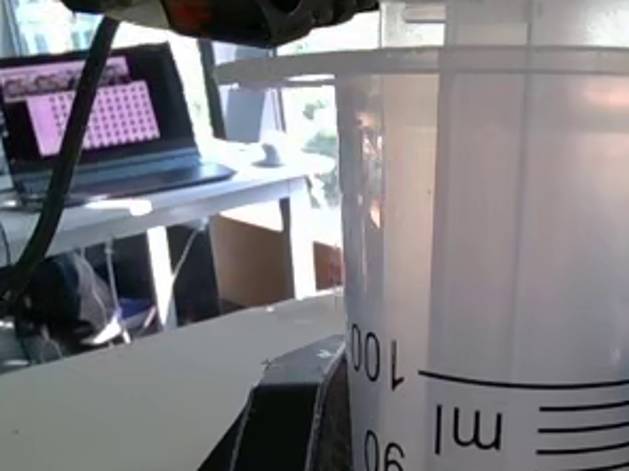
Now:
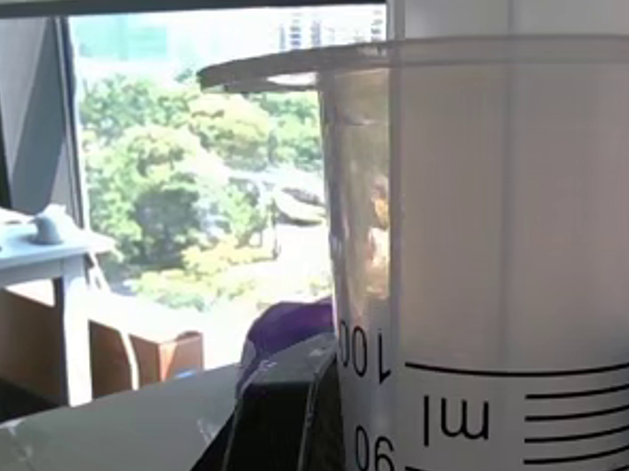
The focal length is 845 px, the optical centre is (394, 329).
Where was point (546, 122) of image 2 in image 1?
moved
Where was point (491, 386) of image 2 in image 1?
moved
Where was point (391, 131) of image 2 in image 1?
moved
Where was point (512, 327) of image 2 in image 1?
moved
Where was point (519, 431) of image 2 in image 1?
moved
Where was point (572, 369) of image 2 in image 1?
moved
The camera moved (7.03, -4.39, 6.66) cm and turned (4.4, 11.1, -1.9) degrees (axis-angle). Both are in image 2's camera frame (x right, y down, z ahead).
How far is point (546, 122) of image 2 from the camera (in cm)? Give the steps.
Same point in image 1: it moved, so can't triangulate
Depth ≈ 7.0 cm
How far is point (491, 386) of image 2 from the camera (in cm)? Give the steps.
Same point in image 1: it moved, so can't triangulate
Depth ≈ 7.5 cm
